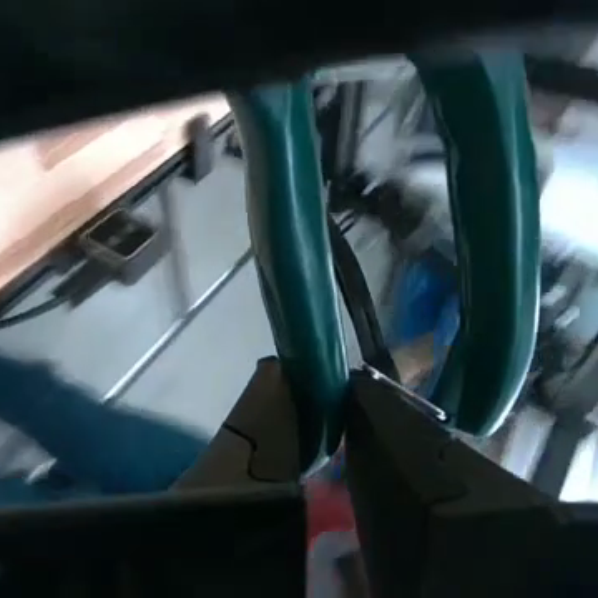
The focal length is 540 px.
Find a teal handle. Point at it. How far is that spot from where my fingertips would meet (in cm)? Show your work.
Where the fingertips would meet: at (340, 398), depth ≈ 11.0 cm
Teal handle: at (474, 83), depth ≈ 8.0 cm
Forward = object depth - fingertip depth = 8.0 - 11.0 = -3.0 cm
Right of the fingertips ≈ 1.7 cm
Down from the fingertips ≈ -5.2 cm
Distance = sqrt(forward^2 + right^2 + down^2) = sqrt((-3.0)^2 + 1.7^2 + (-5.2)^2) = 6.2 cm
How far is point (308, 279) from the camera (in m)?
0.085
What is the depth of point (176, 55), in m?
0.069
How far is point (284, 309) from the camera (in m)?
0.087
